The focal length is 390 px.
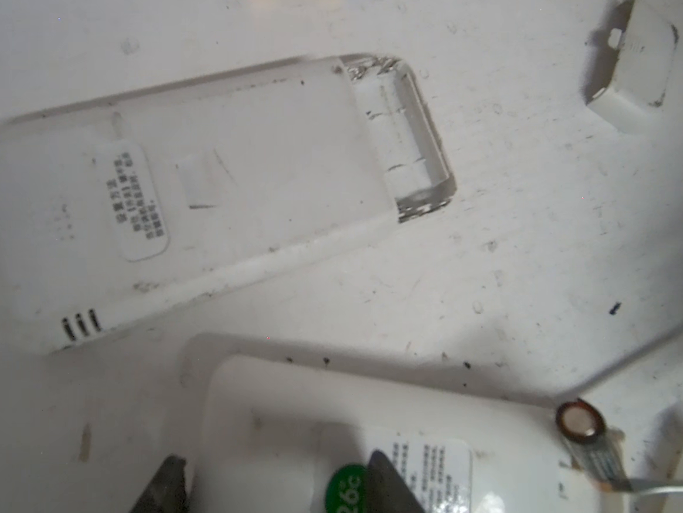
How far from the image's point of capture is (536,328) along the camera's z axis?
147mm

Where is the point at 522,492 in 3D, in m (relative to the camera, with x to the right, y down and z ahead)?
(0.046, 0.058, 0.117)

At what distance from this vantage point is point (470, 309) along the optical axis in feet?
0.453

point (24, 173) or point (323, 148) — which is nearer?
point (24, 173)

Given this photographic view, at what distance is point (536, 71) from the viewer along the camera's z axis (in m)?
0.168

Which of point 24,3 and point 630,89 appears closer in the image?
point 24,3

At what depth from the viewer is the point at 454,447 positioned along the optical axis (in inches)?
4.39

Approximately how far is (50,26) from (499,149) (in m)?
0.153

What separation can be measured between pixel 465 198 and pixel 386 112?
3.9 centimetres

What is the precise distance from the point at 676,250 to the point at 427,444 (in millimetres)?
134

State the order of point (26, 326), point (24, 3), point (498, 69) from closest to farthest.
1. point (26, 326)
2. point (24, 3)
3. point (498, 69)

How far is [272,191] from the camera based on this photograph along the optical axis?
10.4cm

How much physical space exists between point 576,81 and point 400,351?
0.128 m

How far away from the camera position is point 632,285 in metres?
0.166

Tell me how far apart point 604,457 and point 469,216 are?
74mm

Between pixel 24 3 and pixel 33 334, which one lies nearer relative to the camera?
pixel 33 334

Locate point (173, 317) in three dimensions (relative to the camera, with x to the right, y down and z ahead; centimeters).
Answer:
(-4.7, 1.6, 10.4)

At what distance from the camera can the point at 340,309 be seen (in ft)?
0.400

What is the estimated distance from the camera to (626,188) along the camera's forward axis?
174 mm

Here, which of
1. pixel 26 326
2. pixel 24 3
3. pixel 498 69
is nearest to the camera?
pixel 26 326

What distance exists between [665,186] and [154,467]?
0.209 m

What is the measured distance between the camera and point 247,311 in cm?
11.2

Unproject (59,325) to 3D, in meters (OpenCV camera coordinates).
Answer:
(-0.065, 0.015, 0.081)
